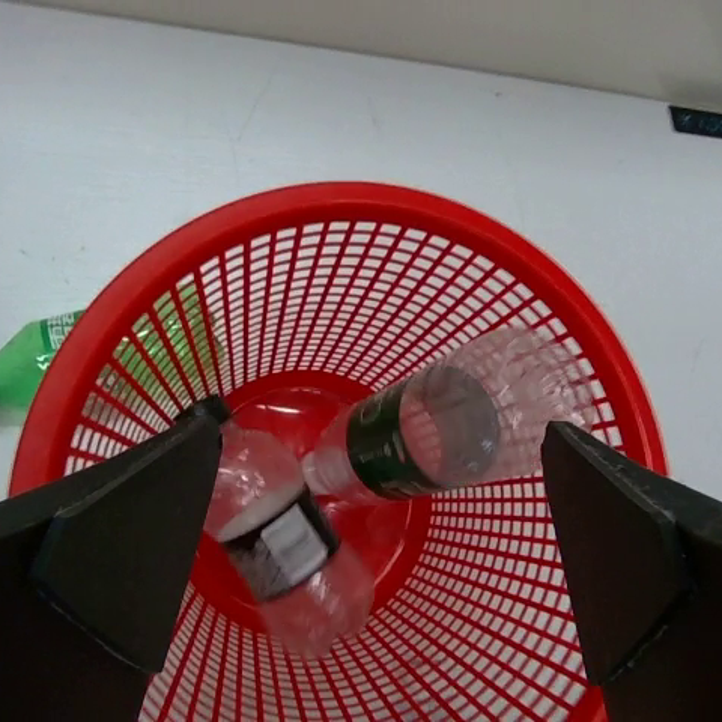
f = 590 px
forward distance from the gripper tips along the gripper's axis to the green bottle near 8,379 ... 13 centimeters.
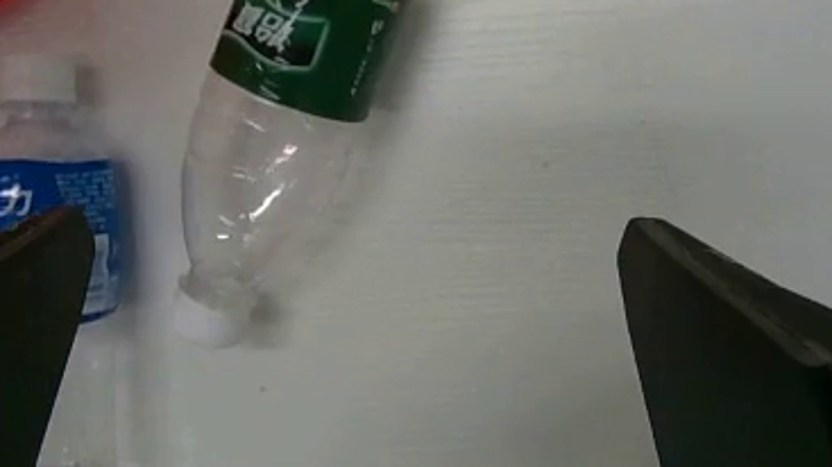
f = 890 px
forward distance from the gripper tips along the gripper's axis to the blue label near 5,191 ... 13 centimeters.
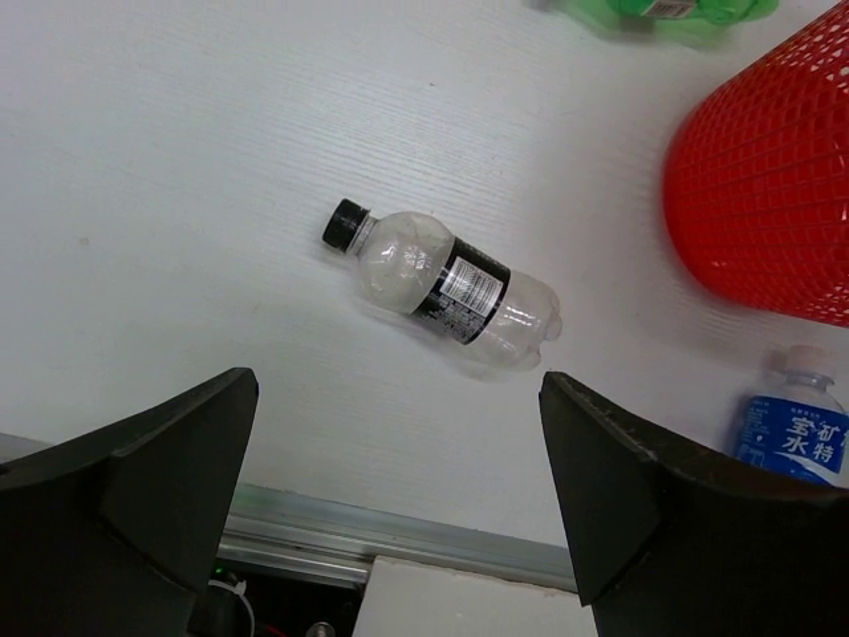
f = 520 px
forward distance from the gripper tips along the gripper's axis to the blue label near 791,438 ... 9 centimeters.
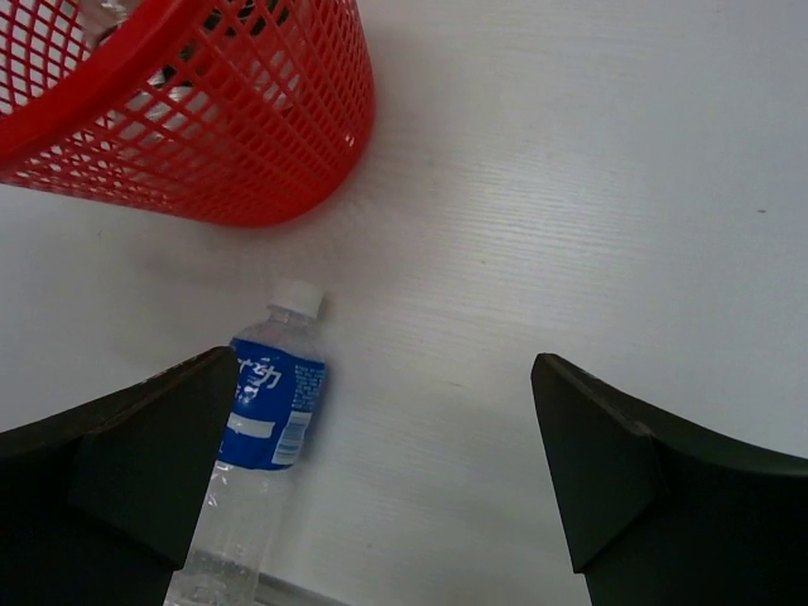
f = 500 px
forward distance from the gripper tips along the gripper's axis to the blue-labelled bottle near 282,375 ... 7 centimeters.
